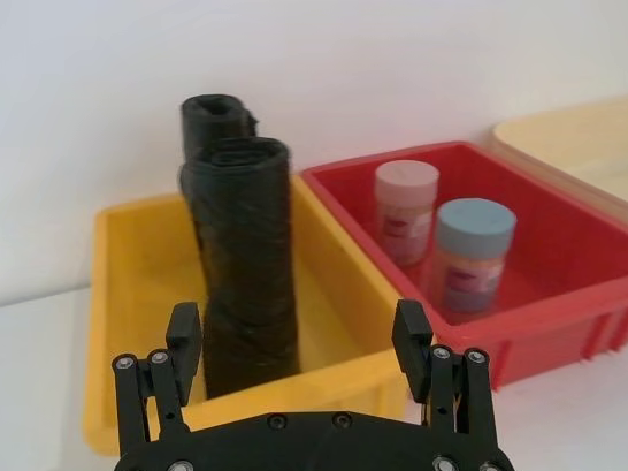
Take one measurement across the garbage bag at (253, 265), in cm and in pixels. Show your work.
Physical span ≈ 4.7 cm
Opposite edges: (204, 268), (291, 264)
Span in pixels = √((291 − 204)² + (268 − 264)²) = 87 px
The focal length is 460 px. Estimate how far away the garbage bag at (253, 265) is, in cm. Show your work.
Depth = focal length × physical span ÷ span in pixels = 460 × 4.7 ÷ 87 = 24.9 cm
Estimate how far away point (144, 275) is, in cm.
40.7
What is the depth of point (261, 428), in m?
0.114
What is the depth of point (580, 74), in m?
0.477
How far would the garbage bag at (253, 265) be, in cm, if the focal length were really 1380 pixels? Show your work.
Depth = focal length × physical span ÷ span in pixels = 1380 × 4.7 ÷ 87 = 74.6 cm
